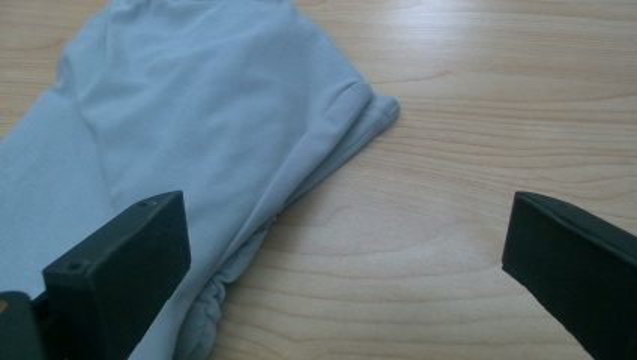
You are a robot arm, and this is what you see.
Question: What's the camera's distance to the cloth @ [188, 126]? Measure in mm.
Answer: About 150 mm.

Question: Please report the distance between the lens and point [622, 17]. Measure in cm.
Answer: About 20.7 cm.

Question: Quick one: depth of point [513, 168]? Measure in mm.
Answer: About 171 mm.

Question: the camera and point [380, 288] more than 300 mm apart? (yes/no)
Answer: No.

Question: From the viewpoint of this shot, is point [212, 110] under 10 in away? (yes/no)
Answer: Yes.

